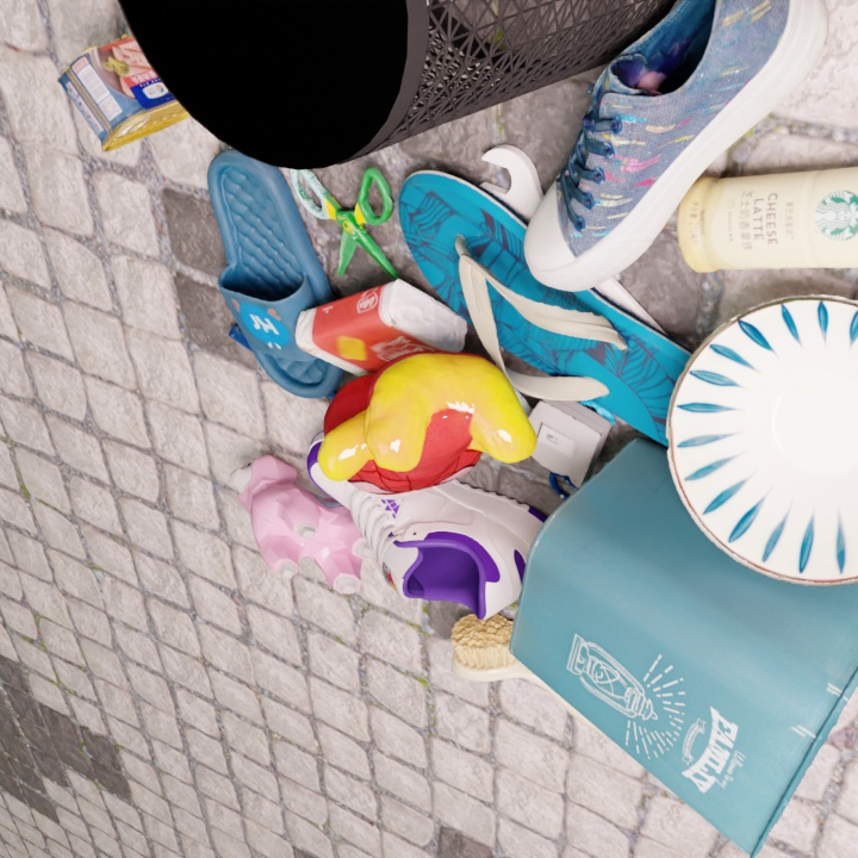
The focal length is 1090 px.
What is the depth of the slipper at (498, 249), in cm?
75.4
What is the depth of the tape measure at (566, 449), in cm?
81.7
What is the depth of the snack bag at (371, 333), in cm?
83.6
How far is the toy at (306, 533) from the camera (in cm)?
99.8
